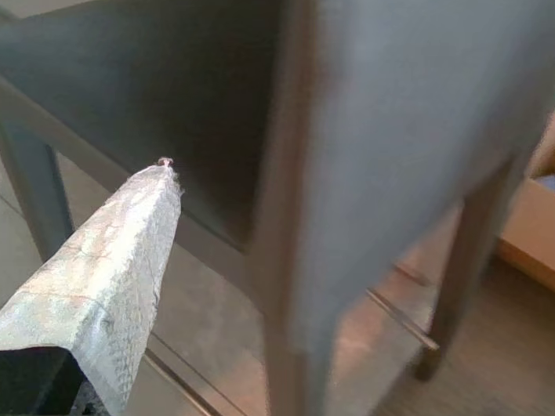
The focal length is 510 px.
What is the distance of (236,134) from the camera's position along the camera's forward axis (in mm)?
424

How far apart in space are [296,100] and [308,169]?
0.03m

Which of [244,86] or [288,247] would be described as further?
[244,86]

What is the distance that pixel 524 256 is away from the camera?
0.88 m

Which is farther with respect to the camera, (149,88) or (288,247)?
(149,88)

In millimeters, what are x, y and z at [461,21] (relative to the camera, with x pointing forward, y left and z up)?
(226, -84, 86)

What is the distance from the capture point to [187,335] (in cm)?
92.5

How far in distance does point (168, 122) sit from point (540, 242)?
0.73 meters

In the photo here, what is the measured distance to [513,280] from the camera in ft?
3.44

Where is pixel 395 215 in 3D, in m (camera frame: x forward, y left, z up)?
(0.305, -0.072, -0.004)

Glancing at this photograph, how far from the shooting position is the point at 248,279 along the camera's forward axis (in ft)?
1.03

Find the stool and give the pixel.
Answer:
(265, 114)

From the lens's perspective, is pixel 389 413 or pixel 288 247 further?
pixel 389 413

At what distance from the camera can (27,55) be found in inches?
19.24

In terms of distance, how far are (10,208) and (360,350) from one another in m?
0.79

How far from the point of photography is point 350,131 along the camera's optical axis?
0.21 metres

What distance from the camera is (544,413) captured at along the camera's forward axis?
2.741ft

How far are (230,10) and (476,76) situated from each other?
0.38 metres
